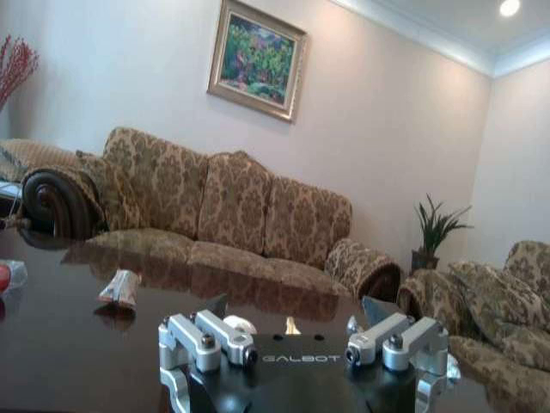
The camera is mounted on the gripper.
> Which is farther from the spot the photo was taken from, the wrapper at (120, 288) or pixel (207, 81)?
pixel (207, 81)
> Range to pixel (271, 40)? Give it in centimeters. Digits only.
253.4
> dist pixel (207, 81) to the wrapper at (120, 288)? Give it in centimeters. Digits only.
202.4
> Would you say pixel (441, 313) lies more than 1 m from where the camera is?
yes
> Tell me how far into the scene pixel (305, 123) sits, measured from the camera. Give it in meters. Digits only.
2.675
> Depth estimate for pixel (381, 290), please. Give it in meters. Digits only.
1.875
